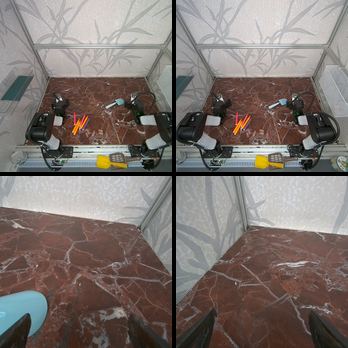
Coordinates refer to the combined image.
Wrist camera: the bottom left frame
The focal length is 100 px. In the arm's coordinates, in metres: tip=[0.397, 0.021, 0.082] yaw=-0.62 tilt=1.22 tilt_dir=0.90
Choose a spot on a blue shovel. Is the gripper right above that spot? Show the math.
Blue shovel: at (11, 310)
Spot straight below the gripper: (71, 333)
Offset right in the picture: about -0.089 m
Offset up in the picture: about 0.023 m
Picture right, in the arm's axes = (cos(yaw), sin(yaw)) = (cos(-0.62), sin(-0.62)) = (0.814, -0.581)
Picture up, in the arm's axes = (-sin(yaw), cos(yaw)) = (0.581, 0.814)
Move = offset right * picture right + offset up * picture up = -0.089 * (0.814, -0.581) + 0.023 * (0.581, 0.814) = (-0.059, 0.070) m
Target = tip + move = (0.397, 0.021) + (-0.059, 0.070) = (0.338, 0.091) m
Length of the move = sqrt((-0.059)^2 + 0.070^2) = 0.092 m
Lined up (within 0.02 m)? 0.092 >= 0.02, so no
